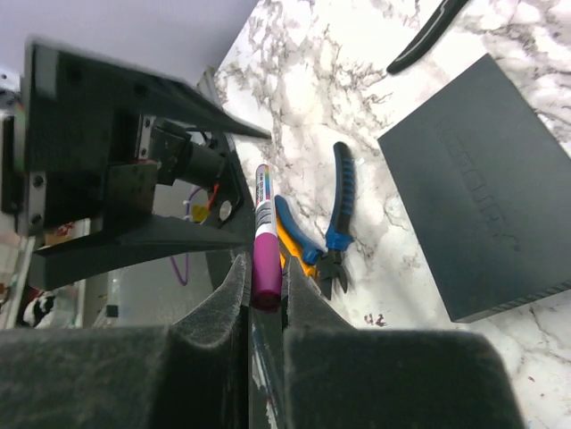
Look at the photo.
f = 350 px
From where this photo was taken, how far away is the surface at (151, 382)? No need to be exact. 4 centimetres
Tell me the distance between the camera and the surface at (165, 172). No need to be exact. 47 centimetres
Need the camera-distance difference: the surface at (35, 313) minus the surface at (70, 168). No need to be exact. 158 centimetres
